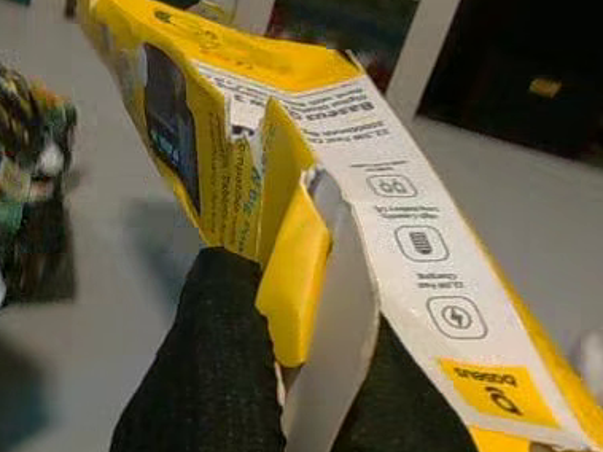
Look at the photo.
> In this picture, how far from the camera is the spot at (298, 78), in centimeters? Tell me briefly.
Around 21.9 cm.
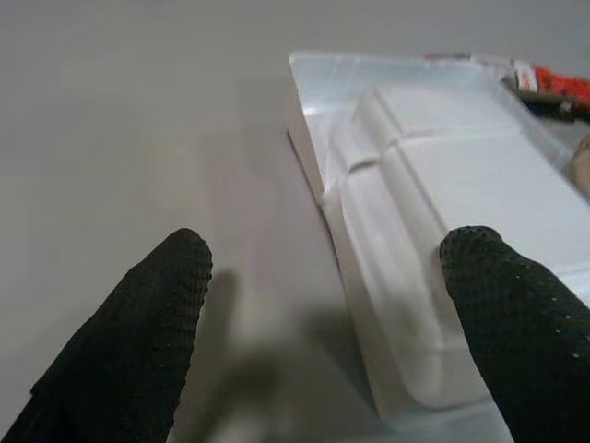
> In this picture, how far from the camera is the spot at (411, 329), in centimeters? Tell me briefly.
Around 9.8 cm.
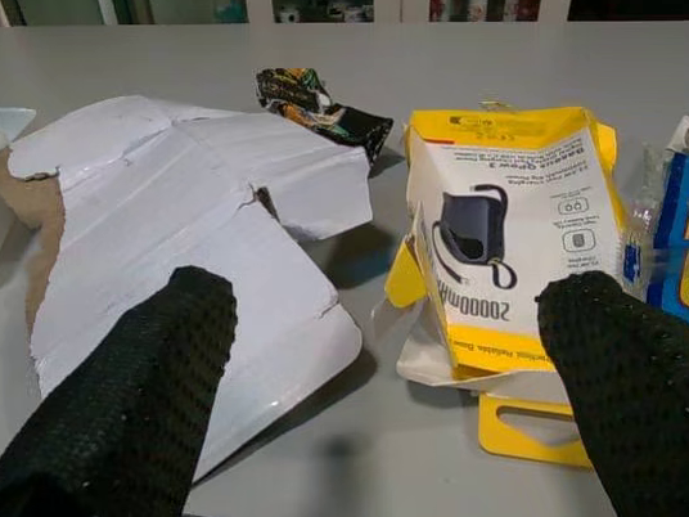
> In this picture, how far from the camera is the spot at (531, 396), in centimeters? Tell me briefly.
Around 16.3 cm.
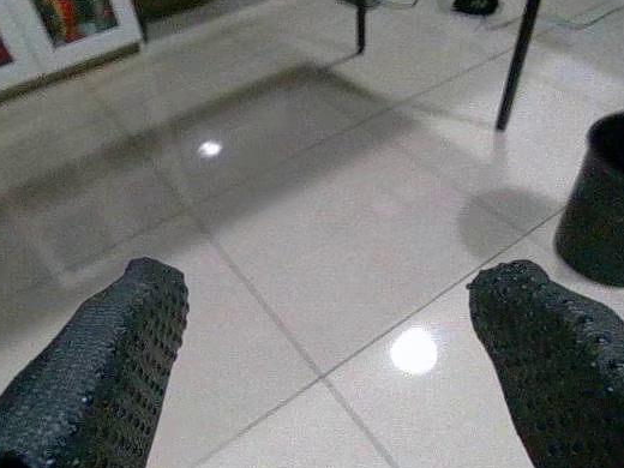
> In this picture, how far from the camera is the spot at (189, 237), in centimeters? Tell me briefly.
Around 106.8 cm.
